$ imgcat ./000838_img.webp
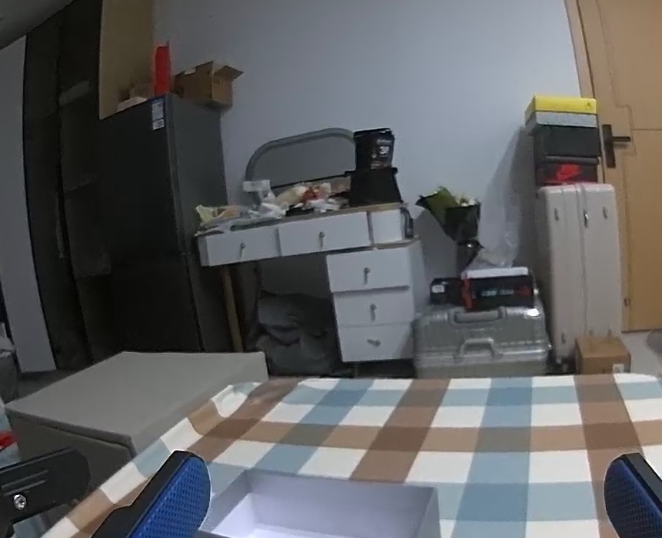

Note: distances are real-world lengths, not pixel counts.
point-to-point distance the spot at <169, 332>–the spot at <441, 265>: 137 cm
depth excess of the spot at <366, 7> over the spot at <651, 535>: 214 cm
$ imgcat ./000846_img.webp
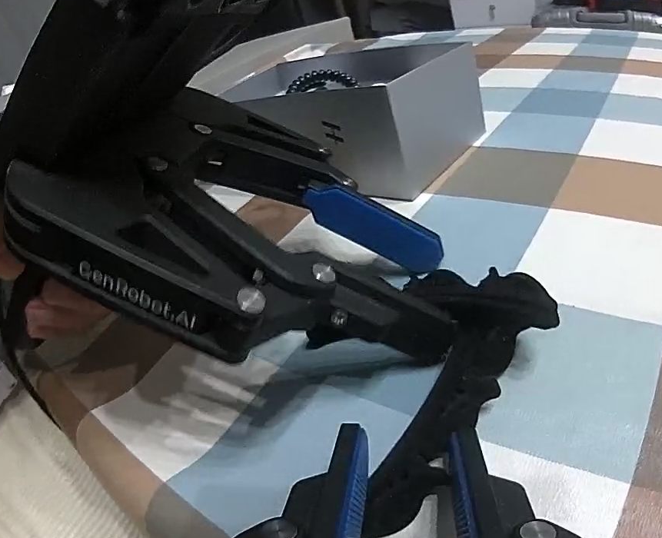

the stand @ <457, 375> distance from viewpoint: 13 cm
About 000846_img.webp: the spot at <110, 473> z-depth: 16 cm
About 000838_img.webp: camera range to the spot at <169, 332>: 226 cm
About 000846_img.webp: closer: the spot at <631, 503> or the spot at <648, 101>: the spot at <631, 503>
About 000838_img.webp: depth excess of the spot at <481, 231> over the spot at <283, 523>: 179 cm
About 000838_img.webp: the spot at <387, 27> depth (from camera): 219 cm
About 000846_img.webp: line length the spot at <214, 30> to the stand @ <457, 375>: 13 cm
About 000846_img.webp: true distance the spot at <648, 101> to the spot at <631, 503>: 31 cm
